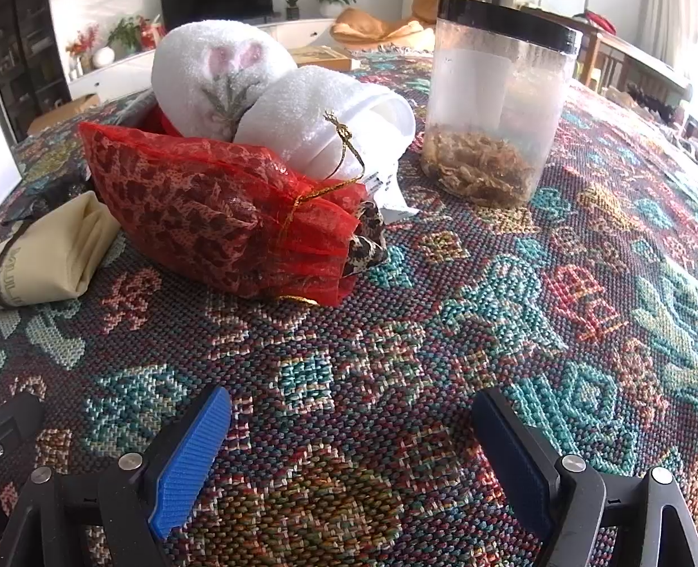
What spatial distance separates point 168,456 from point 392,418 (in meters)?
0.072

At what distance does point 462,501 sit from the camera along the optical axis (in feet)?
0.295

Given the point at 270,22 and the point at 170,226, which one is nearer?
the point at 170,226

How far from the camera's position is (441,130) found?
0.609 feet

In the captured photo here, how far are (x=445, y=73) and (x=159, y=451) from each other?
8.14 inches

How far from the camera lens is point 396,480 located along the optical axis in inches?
3.80

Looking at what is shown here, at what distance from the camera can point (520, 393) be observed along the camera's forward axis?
0.377ft

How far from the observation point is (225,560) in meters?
0.076

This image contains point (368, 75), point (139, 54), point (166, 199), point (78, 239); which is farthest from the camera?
point (139, 54)

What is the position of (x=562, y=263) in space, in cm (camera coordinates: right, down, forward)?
(11.5, -1.2, 16.2)

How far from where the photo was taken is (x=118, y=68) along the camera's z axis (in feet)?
6.124

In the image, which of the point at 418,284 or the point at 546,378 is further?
the point at 418,284

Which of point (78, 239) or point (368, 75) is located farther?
point (368, 75)

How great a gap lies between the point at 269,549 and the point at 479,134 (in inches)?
8.22

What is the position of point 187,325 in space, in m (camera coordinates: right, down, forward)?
(-0.069, 0.018, 0.137)

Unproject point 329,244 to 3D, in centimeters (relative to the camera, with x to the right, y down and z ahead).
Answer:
(-0.7, -1.4, 11.9)

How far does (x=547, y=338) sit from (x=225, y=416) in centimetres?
13.0

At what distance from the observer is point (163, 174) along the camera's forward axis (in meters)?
0.113

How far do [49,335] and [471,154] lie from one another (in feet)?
0.824

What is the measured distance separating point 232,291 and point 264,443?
64mm

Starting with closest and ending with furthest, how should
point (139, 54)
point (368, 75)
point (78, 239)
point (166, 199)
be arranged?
point (166, 199)
point (78, 239)
point (368, 75)
point (139, 54)

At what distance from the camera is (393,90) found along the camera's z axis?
34.2 centimetres

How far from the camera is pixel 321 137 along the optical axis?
0.132m
